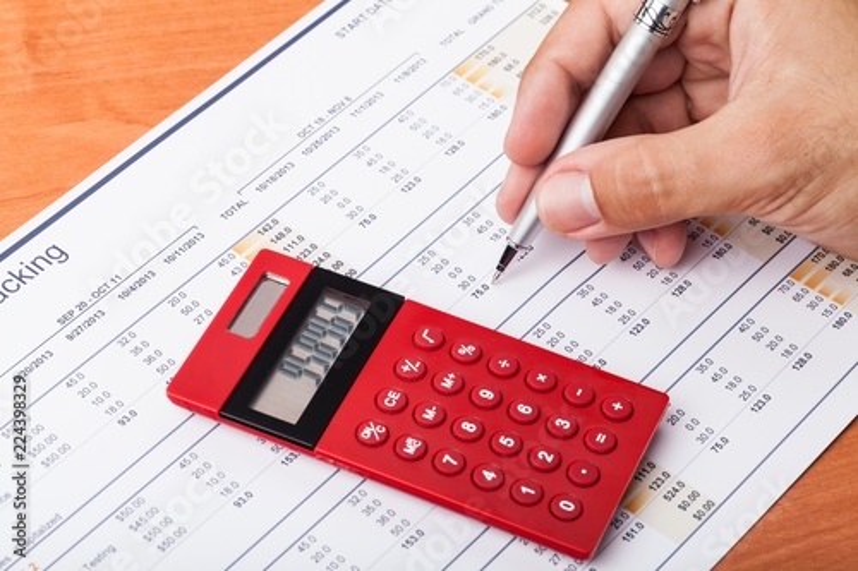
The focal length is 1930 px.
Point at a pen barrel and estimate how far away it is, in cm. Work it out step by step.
Location: (610, 90)
Edges: (553, 158), (649, 31)
Size in the image = sqrt((649 - 553)**2 + (158 - 31)**2) = 159 px
Physical size ~ 4.1 cm
Distance from the camera = focal length * physical size / size in the image = 1930 * 4.1 / 159 = 49.8 cm
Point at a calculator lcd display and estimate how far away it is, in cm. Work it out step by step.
Location: (309, 355)
Edges: (270, 415), (350, 295)
Size in the image = sqrt((350 - 270)**2 + (415 - 295)**2) = 144 px
Physical size ~ 3.5 cm
Distance from the camera = focal length * physical size / size in the image = 1930 * 3.5 / 144 = 46.9 cm
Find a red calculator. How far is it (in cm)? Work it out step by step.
Location: (421, 402)
Edges: (208, 330), (634, 470)
Size in the image = sqrt((634 - 208)**2 + (470 - 330)**2) = 448 px
Physical size ~ 10.7 cm
Distance from the camera = focal length * physical size / size in the image = 1930 * 10.7 / 448 = 46.1 cm
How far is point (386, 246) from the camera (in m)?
0.501
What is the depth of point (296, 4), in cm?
56.0
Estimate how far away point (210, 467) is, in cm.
45.7
